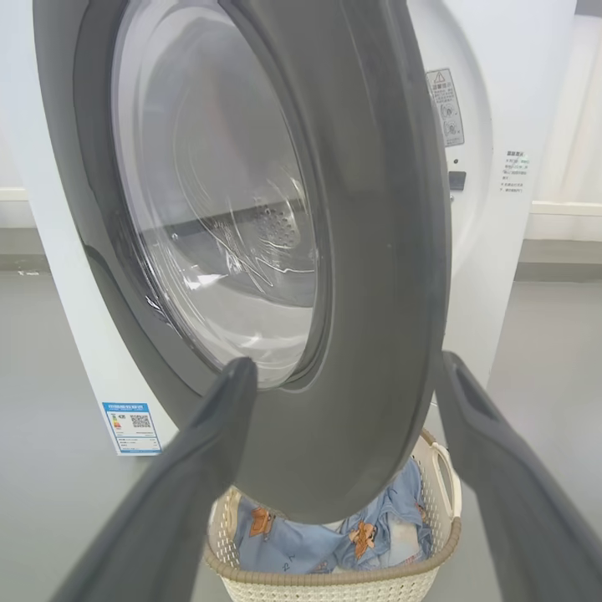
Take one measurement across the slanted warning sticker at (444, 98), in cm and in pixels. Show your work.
True span ~ 8.0 cm
Edge pixels: (436, 70), (457, 144)
Apparent span = sqrt((457 - 436)**2 + (144 - 70)**2) = 77 px
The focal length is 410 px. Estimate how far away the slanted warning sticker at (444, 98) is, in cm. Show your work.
Depth = focal length * true span / apparent span = 410 * 8.0 / 77 = 42.6 cm
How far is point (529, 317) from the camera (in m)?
1.170
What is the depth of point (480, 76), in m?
0.427
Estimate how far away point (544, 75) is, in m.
0.424
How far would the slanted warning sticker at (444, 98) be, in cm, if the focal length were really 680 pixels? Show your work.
Depth = focal length * true span / apparent span = 680 * 8.0 / 77 = 70.6 cm
